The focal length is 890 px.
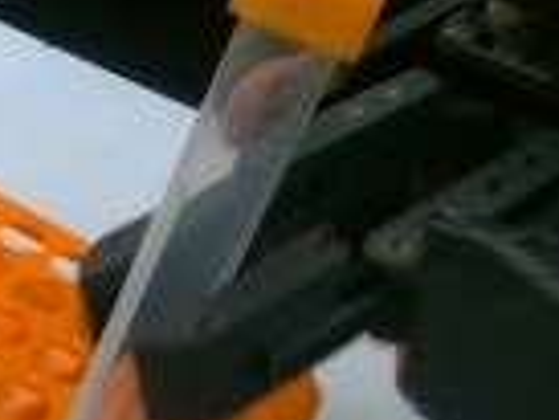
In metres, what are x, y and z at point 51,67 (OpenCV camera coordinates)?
(-0.141, -0.089, 0.537)

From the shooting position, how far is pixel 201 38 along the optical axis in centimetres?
118.1

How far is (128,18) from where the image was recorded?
1.22m

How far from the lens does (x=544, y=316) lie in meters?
0.09

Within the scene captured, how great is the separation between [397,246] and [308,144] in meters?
0.04

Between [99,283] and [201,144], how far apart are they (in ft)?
0.11

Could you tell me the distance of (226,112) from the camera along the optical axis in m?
0.14

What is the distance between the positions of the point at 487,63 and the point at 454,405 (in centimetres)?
11.6

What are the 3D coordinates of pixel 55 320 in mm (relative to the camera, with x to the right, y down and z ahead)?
(-68, 33, 263)

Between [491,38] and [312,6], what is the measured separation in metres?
0.09

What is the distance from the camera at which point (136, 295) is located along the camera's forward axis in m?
0.14

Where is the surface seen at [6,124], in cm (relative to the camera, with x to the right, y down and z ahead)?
(-14.4, -4.6, 45.6)

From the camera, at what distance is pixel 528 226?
0.579ft

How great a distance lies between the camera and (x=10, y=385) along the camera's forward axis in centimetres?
23.4

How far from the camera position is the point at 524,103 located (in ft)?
0.66

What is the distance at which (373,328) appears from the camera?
16.1cm
